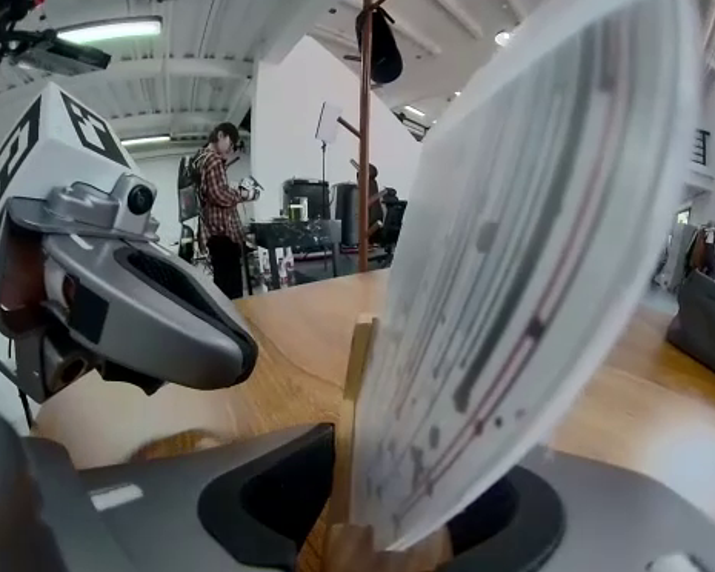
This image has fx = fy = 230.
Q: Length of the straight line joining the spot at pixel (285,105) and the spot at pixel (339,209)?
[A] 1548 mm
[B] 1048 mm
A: A
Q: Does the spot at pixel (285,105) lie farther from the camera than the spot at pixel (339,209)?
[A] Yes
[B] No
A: B
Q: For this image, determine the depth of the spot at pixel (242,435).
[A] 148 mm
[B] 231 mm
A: A
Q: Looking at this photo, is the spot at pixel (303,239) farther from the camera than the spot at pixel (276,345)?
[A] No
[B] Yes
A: B
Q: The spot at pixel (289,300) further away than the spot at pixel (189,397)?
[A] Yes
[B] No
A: A
